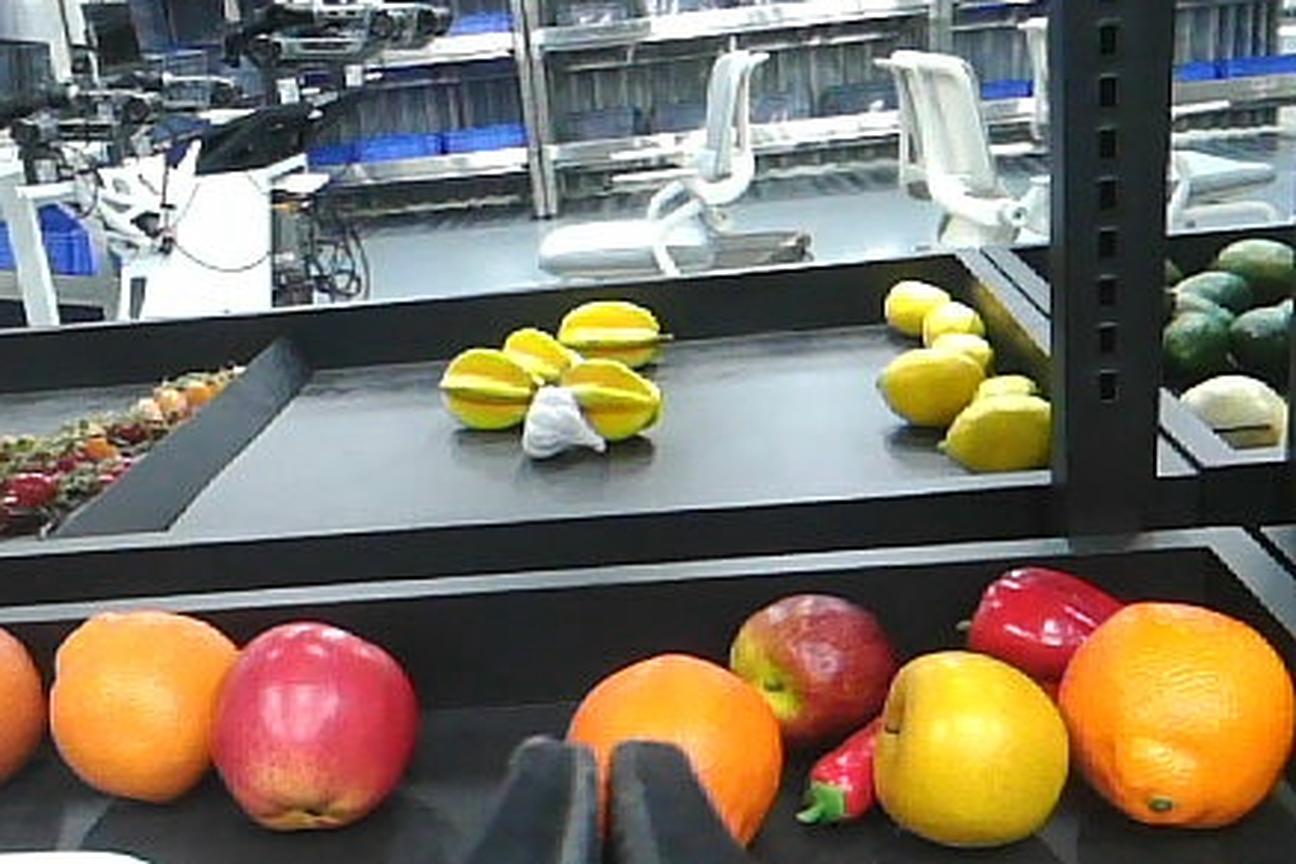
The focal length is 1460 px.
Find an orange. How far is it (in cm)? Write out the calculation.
Position in the image: (1173, 693)
Endpoints: (1170, 824), (1184, 606)
Size in pixels = sqrt((1184 - 1170)^2 + (824 - 606)^2) = 218 px
True size ≈ 9.3 cm
Depth = focal length * true size / size in pixels = 1460 * 9.3 / 218 = 62.3 cm
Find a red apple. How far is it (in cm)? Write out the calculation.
Position in the image: (318, 708)
Endpoints: (281, 828), (347, 632)
Size in pixels = sqrt((347 - 281)^2 + (828 - 632)^2) = 207 px
True size ≈ 9.5 cm
Depth = focal length * true size / size in pixels = 1460 * 9.5 / 207 = 67.0 cm
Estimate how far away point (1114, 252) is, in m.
0.74
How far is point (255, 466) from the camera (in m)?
1.29
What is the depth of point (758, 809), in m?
0.62
